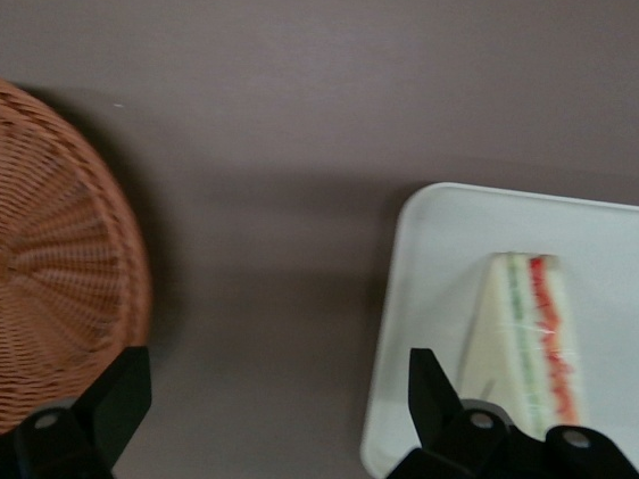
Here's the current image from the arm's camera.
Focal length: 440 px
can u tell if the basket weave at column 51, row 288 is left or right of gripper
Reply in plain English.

The lateral correction needed for the basket weave at column 51, row 288 is to the left.

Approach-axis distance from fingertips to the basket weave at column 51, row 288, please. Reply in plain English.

Depth-wise, along the approach, the basket weave at column 51, row 288 lies in front of the fingers by 7.5in.

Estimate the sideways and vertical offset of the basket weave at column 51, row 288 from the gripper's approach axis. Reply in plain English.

Aligning the claw with the basket weave at column 51, row 288 in the gripper's frame takes 7.9in left and 1.6in down.

